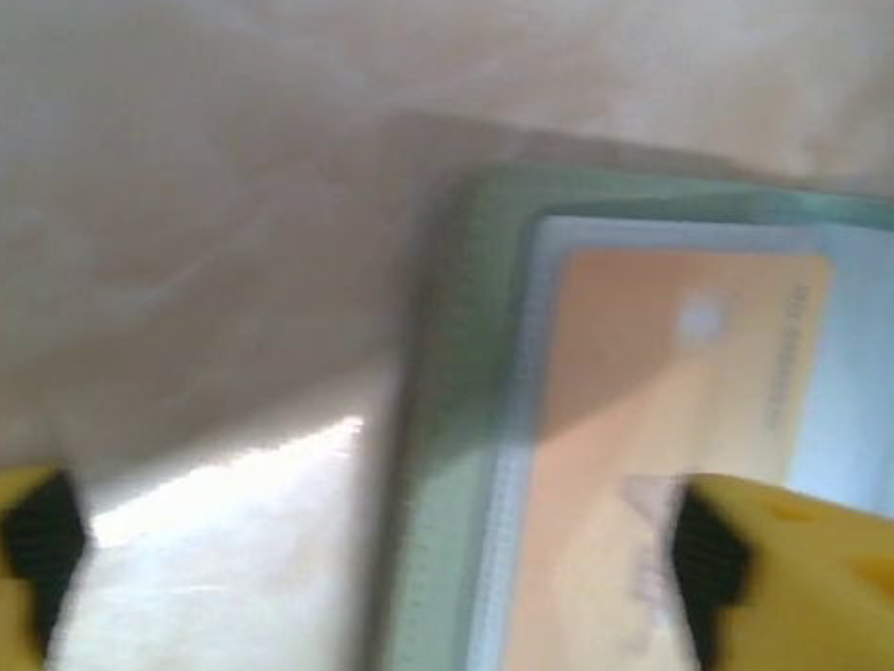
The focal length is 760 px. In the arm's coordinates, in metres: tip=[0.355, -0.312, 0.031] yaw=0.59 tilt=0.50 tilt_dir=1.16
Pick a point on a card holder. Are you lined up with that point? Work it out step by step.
Card holder: pixel (433, 398)
Going straight down, the gripper lands at: (326, 457)
Offset right in the picture: about 0.016 m
Offset up in the picture: about 0.006 m
Picture right, in the arm's axes = (cos(yaw), sin(yaw)) = (cos(0.59), sin(0.59)) = (0.831, 0.556)
Picture up, in the arm's axes = (-sin(yaw), cos(yaw)) = (-0.556, 0.831)
Move = offset right * picture right + offset up * picture up = 0.016 * (0.831, 0.556) + 0.006 * (-0.556, 0.831) = (0.010, 0.014) m
Goal = tip + move = (0.355, -0.312) + (0.010, 0.014) = (0.365, -0.298) m
Length of the move = sqrt(0.010^2 + 0.014^2) = 0.017 m
Lined up (within 0.02 m)? 0.017 < 0.02, so yes
